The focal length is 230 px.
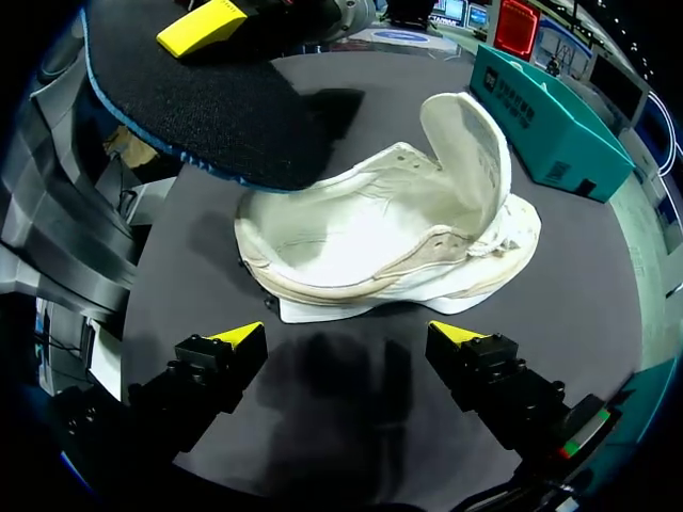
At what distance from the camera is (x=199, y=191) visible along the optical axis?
28.7 centimetres

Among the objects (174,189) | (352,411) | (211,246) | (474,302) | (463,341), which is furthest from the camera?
(174,189)

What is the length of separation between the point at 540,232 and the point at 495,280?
165 mm

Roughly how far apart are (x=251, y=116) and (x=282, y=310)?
15.1 cm

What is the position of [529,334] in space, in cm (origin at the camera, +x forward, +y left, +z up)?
(17.2, -20.1, -9.8)

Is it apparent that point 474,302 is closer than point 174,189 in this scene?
Yes

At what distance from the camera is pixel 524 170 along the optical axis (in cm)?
28.1

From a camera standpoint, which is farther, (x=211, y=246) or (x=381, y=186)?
(x=211, y=246)

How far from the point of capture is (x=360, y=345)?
18.7 centimetres

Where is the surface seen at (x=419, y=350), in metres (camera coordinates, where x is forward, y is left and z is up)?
(0.181, -0.066, -0.095)

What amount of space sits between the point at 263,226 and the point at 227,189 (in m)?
0.205

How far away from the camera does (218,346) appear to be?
0.222 ft

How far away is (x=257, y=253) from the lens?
118 mm

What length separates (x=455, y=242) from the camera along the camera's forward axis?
115mm

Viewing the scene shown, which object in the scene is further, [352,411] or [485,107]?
[485,107]

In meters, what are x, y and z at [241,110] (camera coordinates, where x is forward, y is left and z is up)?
(0.078, 0.045, 0.059)

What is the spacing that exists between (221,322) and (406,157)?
0.226 m

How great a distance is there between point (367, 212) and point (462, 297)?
0.356 feet

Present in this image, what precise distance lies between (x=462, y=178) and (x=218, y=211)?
0.924ft

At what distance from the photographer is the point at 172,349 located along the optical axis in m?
0.182

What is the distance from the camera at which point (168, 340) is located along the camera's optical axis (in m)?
0.186

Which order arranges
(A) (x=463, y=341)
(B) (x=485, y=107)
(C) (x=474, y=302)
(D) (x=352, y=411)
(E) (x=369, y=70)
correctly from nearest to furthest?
(A) (x=463, y=341)
(D) (x=352, y=411)
(C) (x=474, y=302)
(B) (x=485, y=107)
(E) (x=369, y=70)

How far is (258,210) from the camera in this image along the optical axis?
0.123m
